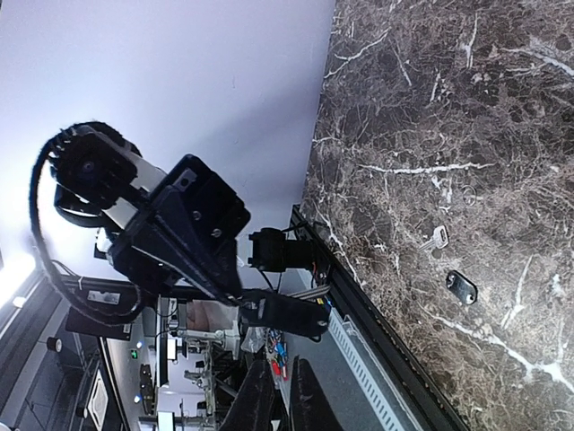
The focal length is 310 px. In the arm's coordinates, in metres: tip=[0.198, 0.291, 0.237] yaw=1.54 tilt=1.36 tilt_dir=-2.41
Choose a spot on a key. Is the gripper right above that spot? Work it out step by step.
Key: at (439, 241)
Spot straight below the gripper: (567, 310)
Error right in the image ≈ -0.142 m
Error up in the image ≈ 0.094 m
Image right, in the arm's axes = (cos(yaw), sin(yaw)) = (cos(1.54), sin(1.54)) = (0.031, 1.000)
Image up, in the arm's axes = (-sin(yaw), cos(yaw)) = (-1.000, 0.031)
Move = error right × image right + error up × image up = -0.142 × (0.031, 1.000) + 0.094 × (-1.000, 0.031) = (-0.098, -0.139) m
Target = tip + move = (0.198, 0.291) + (-0.098, -0.139) = (0.100, 0.152) m
Length of the move = √((-0.098)² + (-0.139)²) = 0.170 m
Lined up (within 0.02 m)? 0.170 ≥ 0.02, so no
